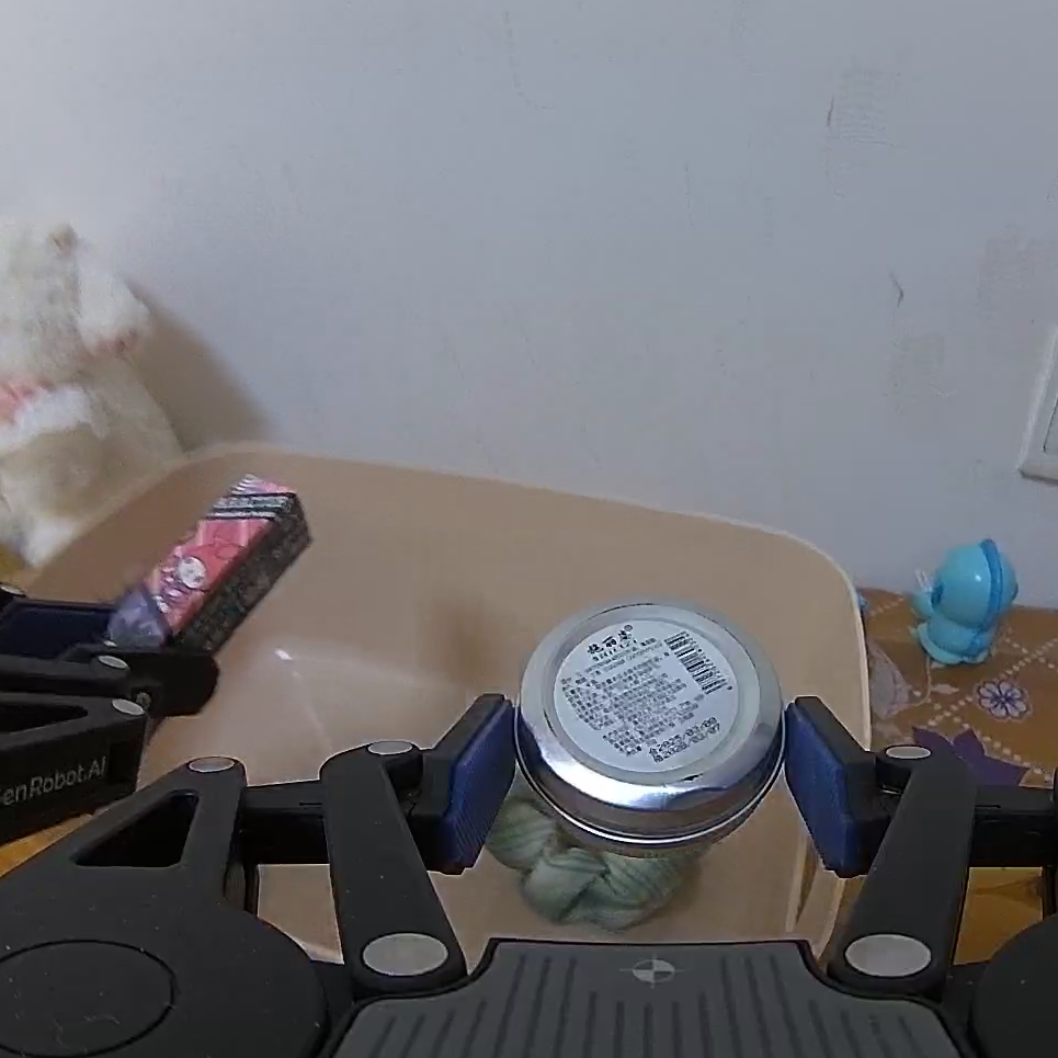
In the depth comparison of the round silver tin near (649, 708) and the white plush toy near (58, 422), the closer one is the round silver tin.
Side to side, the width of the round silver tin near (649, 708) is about 1.7 in.
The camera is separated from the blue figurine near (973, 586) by 15.8 in.
